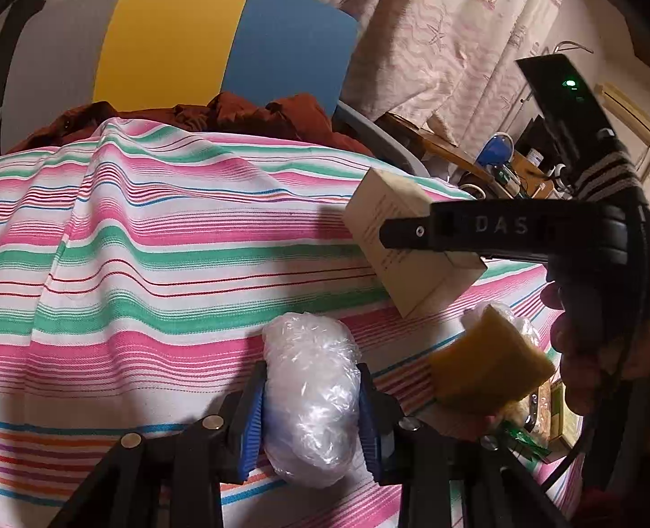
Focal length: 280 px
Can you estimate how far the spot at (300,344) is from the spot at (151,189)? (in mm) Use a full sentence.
From the spot at (151,189) to the spot at (300,344) it is 162 millimeters.
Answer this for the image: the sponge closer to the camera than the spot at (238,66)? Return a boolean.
true
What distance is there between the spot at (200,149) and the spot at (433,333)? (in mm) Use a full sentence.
The distance separating the spot at (200,149) and the spot at (433,333) is roughly 255 millimeters.
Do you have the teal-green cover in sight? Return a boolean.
false
